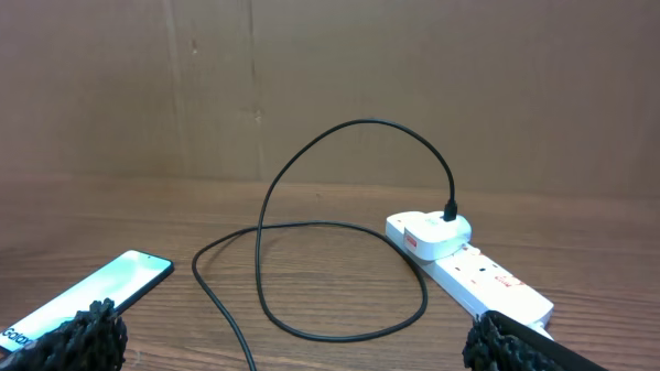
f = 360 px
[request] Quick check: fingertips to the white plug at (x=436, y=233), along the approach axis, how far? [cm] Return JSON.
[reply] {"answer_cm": 25.9}
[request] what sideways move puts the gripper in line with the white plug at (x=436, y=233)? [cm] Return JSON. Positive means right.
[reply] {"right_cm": 14.0}
